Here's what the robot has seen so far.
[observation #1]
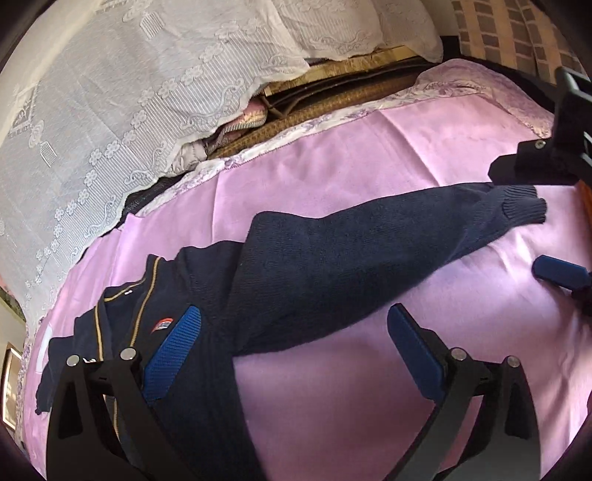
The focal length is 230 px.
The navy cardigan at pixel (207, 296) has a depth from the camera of 185 millimeters.
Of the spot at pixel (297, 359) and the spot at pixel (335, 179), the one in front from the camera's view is the spot at pixel (297, 359).
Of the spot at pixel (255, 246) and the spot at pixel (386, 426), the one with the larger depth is the spot at pixel (255, 246).
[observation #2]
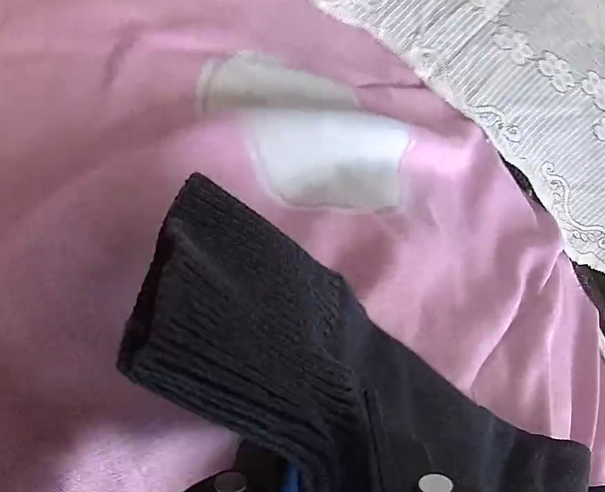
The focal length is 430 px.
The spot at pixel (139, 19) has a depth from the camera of 167 millimeters.
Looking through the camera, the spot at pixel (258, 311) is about 90 millimeters away.
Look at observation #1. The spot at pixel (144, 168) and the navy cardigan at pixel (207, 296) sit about 482 millimeters from each other.
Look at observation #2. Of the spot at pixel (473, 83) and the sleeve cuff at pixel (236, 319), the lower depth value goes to the sleeve cuff at pixel (236, 319).
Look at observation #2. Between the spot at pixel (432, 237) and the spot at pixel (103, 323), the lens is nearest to the spot at pixel (103, 323).
